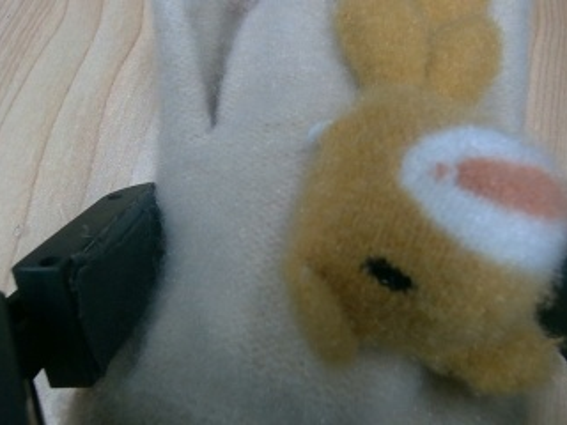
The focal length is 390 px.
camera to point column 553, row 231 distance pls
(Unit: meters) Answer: About 0.046 meters
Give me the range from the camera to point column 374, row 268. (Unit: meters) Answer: About 0.048 meters
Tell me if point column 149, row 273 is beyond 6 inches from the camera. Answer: No
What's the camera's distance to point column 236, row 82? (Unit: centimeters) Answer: About 7.5 centimeters
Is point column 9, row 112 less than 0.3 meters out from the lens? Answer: Yes
